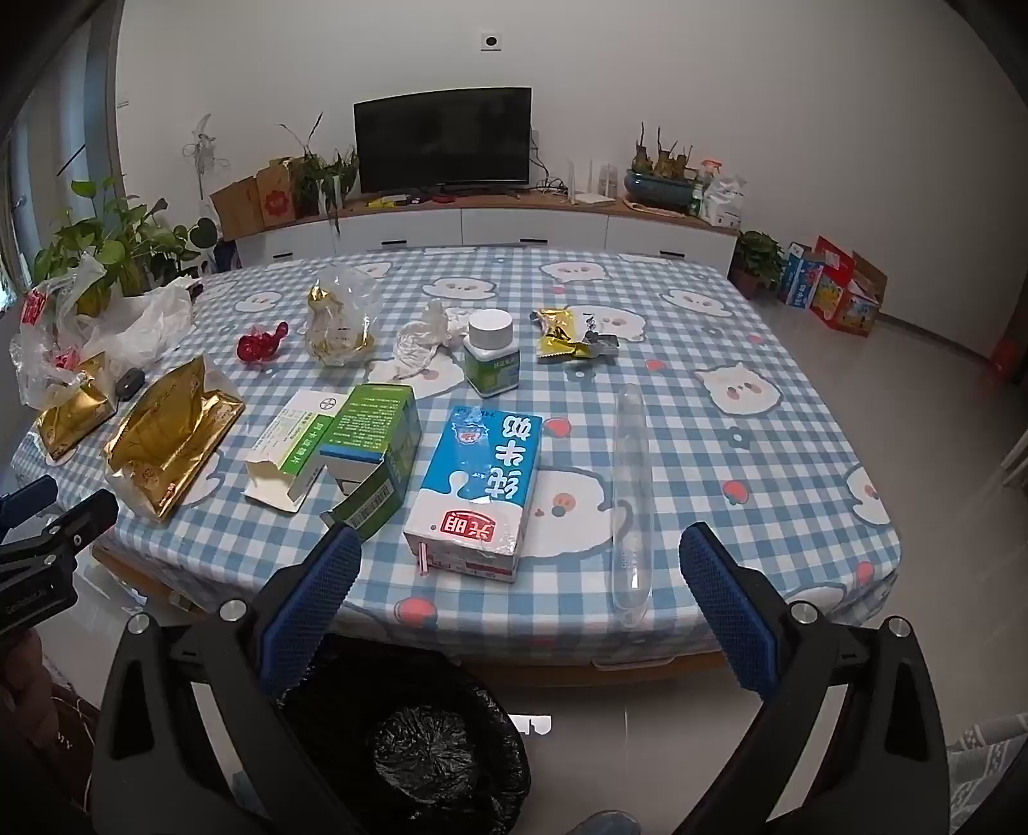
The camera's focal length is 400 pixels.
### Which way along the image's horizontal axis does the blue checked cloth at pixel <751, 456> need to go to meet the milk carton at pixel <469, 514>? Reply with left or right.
left

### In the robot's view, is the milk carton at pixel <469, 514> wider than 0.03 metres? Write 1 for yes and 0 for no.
1

